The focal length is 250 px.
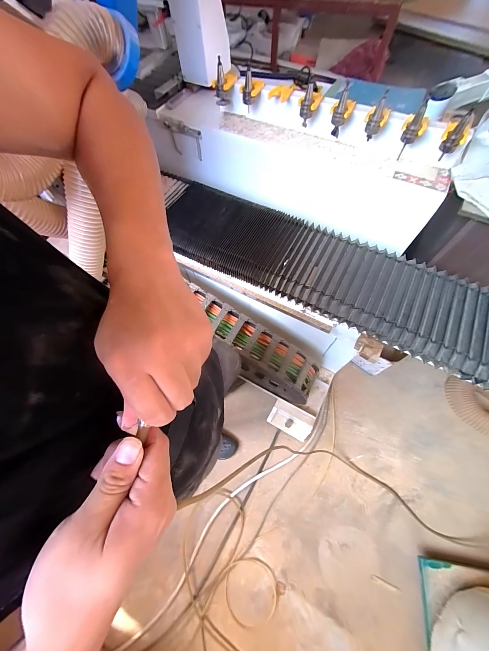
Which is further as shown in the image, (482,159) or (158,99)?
(158,99)

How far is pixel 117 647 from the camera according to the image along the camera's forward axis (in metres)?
1.07

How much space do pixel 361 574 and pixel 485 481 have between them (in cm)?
82.8

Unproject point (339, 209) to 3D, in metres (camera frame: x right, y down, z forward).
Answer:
(0.462, -0.566, 1.205)

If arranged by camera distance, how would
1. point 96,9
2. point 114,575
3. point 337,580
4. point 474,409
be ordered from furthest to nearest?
1. point 474,409
2. point 337,580
3. point 96,9
4. point 114,575

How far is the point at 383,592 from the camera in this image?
43.60 inches

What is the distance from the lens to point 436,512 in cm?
124.9

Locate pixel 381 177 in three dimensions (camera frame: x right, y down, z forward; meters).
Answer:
(0.549, -0.592, 0.987)

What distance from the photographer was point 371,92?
1170 millimetres

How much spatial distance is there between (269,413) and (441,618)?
3.173ft

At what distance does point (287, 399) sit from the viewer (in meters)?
1.21

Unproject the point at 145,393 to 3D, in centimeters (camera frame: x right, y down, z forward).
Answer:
(-6.7, 4.5, 16.6)

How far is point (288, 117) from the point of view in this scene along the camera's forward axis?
3.562 feet

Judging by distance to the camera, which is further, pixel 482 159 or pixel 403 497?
pixel 403 497

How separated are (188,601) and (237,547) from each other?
0.30 metres

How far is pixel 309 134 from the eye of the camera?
1075mm

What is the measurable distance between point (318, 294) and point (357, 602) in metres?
1.40

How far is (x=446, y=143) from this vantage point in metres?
0.84

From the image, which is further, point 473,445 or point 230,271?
point 473,445

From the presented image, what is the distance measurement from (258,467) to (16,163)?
1458 millimetres

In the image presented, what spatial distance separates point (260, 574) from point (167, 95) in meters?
2.28

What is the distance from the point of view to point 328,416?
1.40 metres

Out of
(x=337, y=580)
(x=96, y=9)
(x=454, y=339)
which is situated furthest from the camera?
(x=337, y=580)
